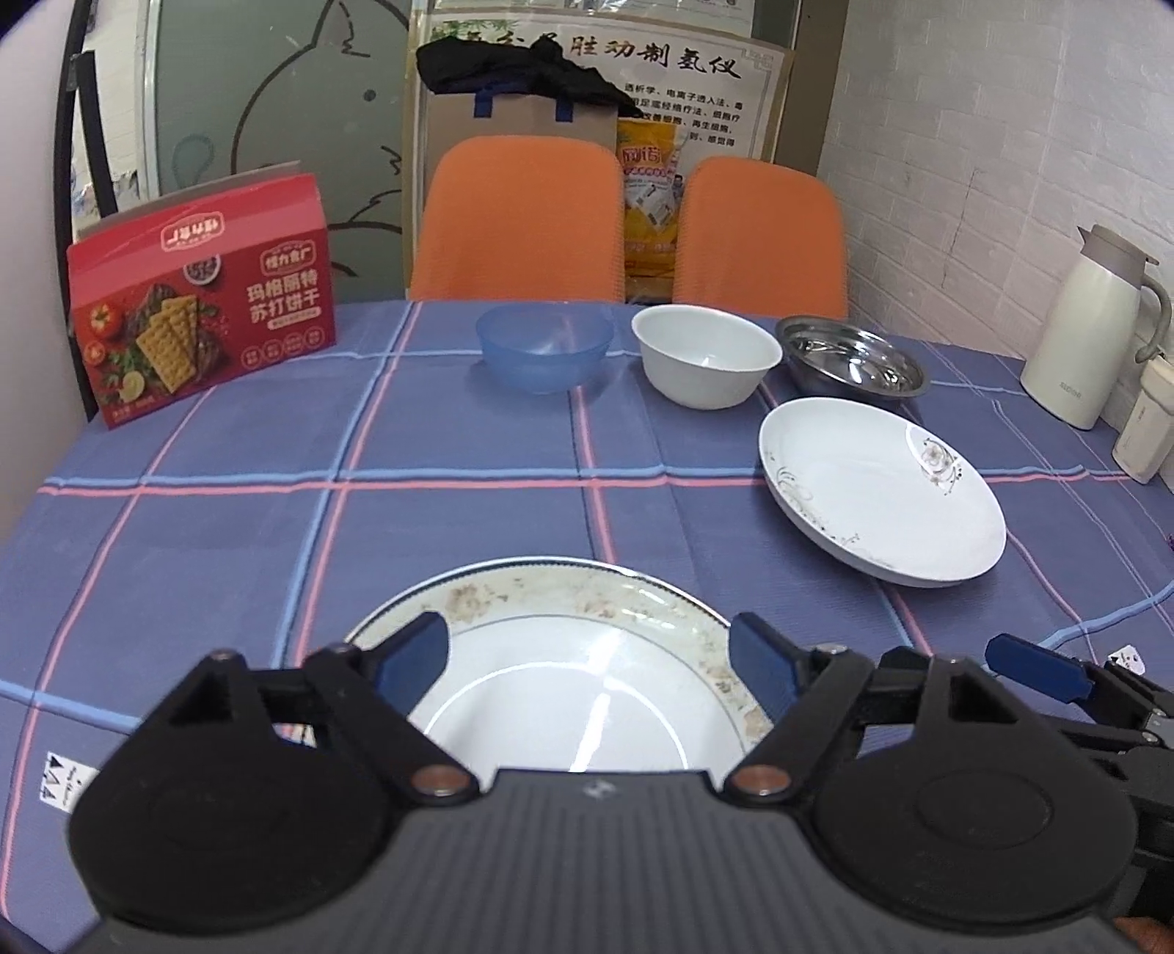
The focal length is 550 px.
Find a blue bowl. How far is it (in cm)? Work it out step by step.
Location: (543, 357)
Endpoints: (480, 348), (608, 348)
Size in the image = 608 - 480 = 128 px
True size: about 8.7 cm
Depth = focal length * true size / size in the image = 550 * 8.7 / 128 = 37.4 cm
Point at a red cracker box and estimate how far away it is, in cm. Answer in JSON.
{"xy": [201, 293], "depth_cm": 31.0}
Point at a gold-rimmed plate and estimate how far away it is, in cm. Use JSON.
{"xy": [557, 682], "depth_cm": 20.3}
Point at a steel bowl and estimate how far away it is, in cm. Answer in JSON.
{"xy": [851, 362], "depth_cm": 45.0}
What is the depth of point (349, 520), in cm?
26.8
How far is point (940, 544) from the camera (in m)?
0.30
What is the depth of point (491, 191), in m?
0.81
